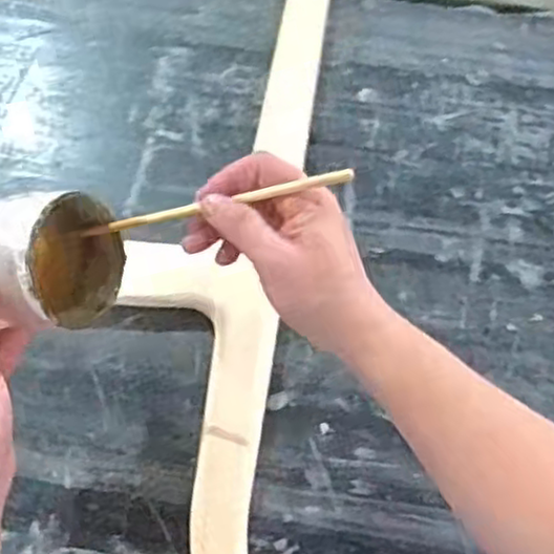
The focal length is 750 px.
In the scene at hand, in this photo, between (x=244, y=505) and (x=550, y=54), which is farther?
(x=550, y=54)

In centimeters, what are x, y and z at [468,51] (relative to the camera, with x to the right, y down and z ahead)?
(17.7, -21.0, 73.9)

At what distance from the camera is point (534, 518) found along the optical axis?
358mm

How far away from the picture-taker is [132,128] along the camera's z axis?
692 mm

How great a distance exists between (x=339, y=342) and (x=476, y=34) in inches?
18.15

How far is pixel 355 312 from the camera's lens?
1.295ft

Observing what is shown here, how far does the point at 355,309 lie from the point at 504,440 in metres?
0.095

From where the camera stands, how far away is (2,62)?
0.706 m

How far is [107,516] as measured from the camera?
578 millimetres

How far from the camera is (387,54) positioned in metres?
0.728

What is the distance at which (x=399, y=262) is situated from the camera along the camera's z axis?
661mm

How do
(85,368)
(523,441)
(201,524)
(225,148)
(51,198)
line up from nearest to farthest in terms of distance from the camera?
(523,441)
(51,198)
(201,524)
(85,368)
(225,148)

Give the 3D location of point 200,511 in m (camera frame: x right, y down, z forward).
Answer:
(-0.058, 0.179, 0.564)

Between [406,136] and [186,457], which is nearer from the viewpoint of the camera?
[186,457]

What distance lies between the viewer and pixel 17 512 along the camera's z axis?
0.569 m

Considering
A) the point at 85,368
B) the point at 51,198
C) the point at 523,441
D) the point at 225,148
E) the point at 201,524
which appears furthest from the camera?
the point at 225,148

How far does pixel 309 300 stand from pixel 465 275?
0.302 meters

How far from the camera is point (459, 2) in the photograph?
760 millimetres

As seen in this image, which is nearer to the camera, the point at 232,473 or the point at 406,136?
the point at 232,473

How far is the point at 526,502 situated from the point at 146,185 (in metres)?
0.439

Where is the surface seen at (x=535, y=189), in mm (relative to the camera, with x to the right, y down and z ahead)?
(226, -76, 695)

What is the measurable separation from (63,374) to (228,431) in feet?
0.494

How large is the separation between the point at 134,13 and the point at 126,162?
15.9cm
